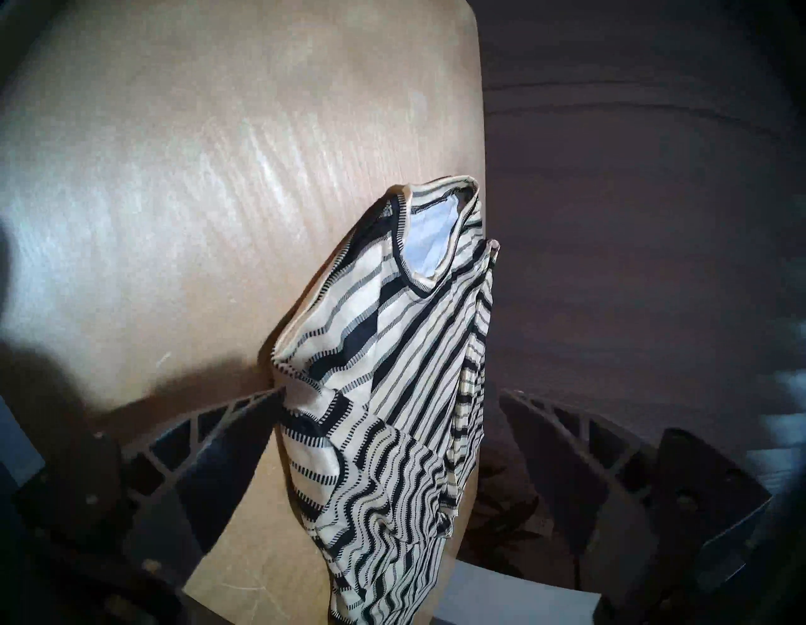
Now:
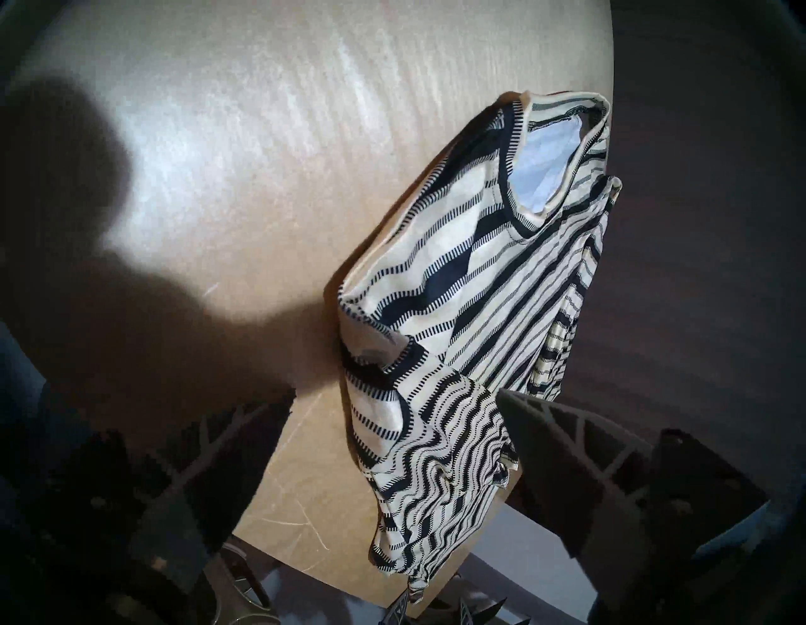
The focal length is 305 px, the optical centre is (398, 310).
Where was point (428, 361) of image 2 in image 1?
[355, 411]
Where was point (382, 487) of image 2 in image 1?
[328, 543]
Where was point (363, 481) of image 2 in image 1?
[309, 541]
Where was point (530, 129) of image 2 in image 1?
[414, 212]
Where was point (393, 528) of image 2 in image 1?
[347, 588]
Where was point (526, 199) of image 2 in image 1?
[418, 266]
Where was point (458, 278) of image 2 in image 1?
[370, 337]
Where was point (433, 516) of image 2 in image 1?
[384, 575]
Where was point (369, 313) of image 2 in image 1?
[299, 369]
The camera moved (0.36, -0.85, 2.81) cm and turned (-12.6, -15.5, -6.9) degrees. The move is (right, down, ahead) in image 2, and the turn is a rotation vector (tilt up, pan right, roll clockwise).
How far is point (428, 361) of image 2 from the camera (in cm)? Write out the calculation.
In image 1: (355, 411)
Lens distortion: small
Without the rotation = (355, 411) rotated by (12.6, 15.5, 6.9) degrees = (431, 339)
Shift in y = 339 - 361 = -22 px
Pixels from centre = 339 - 310 = 29 px
Depth = (focal length · move down - pixels from centre · move ahead) / shift = (305 · (-0.85) - 29 · 2.81) / (-22) = (-259.25 - 81.49) / (-22) = -340.74 / (-22) = 15.5 cm
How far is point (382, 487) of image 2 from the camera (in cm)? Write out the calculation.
In image 1: (328, 543)
Lens distortion: too large to triangulate
Depth by eye ≈ 18.4 cm
